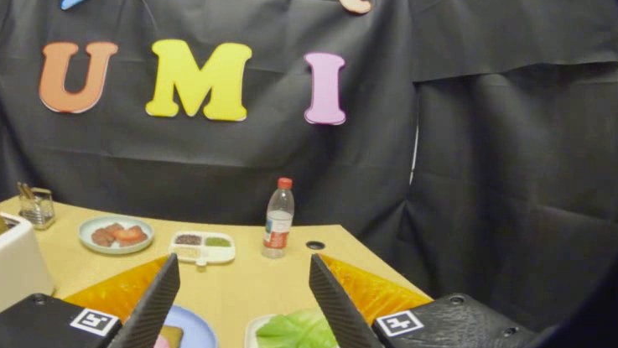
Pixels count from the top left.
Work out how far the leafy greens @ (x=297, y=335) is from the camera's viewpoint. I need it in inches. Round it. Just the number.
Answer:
15
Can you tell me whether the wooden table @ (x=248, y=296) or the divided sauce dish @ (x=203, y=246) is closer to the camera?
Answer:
wooden table
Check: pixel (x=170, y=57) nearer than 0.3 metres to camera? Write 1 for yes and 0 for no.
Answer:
0
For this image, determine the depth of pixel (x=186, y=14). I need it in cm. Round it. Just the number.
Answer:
75
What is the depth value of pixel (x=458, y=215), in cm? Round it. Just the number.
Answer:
88
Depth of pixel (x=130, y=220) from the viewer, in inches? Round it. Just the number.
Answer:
25
